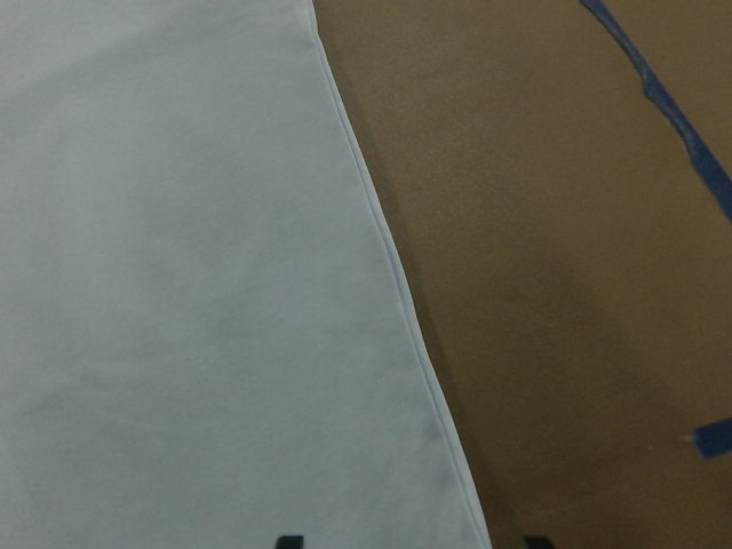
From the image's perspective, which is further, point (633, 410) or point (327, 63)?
point (327, 63)

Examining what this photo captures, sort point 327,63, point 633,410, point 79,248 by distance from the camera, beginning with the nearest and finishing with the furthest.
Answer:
point 633,410 < point 79,248 < point 327,63

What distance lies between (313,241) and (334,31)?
5.01 inches

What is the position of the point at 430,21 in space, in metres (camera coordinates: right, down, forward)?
(0.033, -0.132, 0.278)

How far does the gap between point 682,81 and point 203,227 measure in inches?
9.04

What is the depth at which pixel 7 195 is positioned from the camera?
0.904ft

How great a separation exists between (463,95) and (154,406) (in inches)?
7.79

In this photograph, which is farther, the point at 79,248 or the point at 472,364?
the point at 79,248

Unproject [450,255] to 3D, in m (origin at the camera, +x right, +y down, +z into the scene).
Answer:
(0.035, -0.007, 0.224)

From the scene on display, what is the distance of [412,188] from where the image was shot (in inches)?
9.44

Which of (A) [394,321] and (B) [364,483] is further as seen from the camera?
(A) [394,321]

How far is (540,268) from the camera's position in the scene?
21.5 cm

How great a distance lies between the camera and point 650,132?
0.232m

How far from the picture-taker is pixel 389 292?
221 millimetres

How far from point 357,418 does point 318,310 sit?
0.048 m

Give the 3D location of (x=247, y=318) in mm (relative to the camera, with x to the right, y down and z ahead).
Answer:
(-51, 20, 227)

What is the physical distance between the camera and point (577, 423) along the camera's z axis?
19.1 cm

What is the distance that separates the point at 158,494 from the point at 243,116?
180 millimetres

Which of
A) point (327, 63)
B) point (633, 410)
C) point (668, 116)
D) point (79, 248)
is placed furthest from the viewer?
point (327, 63)

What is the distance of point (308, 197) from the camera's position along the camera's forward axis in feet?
0.805

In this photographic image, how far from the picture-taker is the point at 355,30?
284 mm

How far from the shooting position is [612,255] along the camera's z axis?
213mm

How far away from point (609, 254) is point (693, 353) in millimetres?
48
